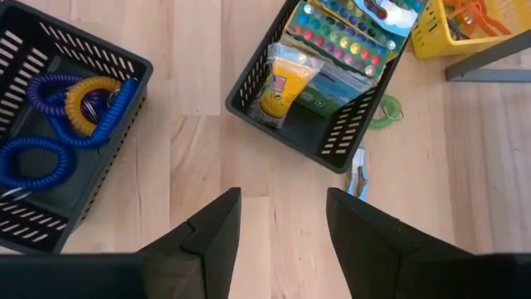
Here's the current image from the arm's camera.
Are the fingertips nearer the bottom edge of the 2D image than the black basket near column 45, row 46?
yes
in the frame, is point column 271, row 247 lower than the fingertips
yes
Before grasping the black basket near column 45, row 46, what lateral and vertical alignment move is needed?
left by 19.5 cm, up by 6.0 cm
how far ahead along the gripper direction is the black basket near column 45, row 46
about 14.5 cm
